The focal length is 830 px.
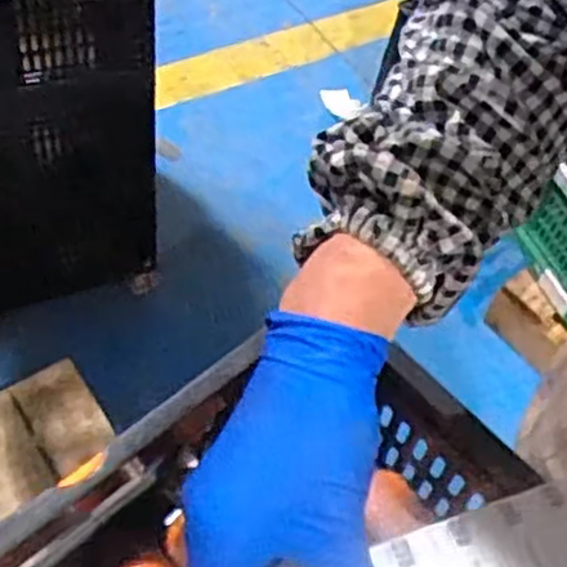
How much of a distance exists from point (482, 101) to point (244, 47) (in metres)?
1.461

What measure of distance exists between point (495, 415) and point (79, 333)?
0.682 metres

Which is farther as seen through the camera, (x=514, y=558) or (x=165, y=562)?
(x=165, y=562)

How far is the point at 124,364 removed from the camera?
4.510 ft

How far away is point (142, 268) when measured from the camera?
1.401m

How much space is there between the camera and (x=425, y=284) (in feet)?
1.221

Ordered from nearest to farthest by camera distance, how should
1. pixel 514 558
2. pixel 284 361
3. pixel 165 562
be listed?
pixel 284 361 → pixel 514 558 → pixel 165 562

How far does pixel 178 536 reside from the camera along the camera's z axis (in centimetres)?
52.9

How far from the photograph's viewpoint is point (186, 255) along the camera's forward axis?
143.1cm

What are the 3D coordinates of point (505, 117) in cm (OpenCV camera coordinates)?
(9.7, -7.3, 36.2)

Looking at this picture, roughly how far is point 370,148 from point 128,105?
2.806 ft

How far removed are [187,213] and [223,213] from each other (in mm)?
73

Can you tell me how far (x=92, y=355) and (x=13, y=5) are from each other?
2.059 ft

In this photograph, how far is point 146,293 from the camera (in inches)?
55.21

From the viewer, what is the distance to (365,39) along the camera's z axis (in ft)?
5.943

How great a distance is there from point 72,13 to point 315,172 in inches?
26.53

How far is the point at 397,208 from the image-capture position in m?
0.346

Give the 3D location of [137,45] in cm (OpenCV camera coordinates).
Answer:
(-18.9, -30.7, 104.3)

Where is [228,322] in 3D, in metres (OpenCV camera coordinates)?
(-0.095, 0.064, 1.444)

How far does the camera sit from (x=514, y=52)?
357 mm

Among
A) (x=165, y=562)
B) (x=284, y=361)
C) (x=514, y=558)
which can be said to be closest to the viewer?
(x=284, y=361)

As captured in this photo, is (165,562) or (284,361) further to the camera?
(165,562)
